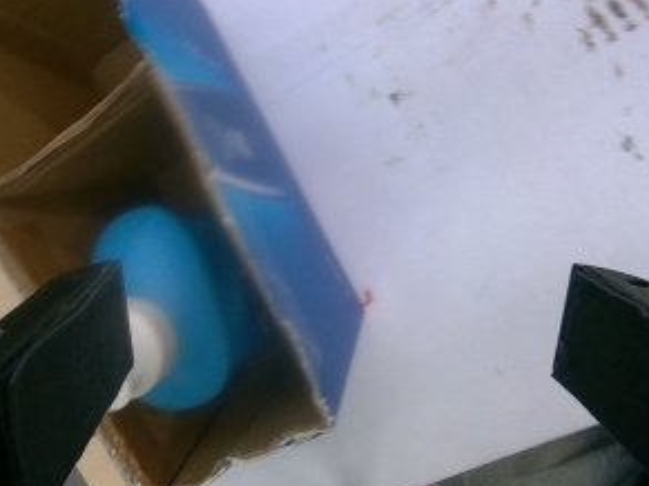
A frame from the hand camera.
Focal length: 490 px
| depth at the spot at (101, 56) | 33.3 cm |
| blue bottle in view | yes |
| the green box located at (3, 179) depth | green box not visible |
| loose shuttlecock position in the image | no loose shuttlecock visible |
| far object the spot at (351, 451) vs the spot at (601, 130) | the spot at (351, 451) |
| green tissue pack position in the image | not in the image |
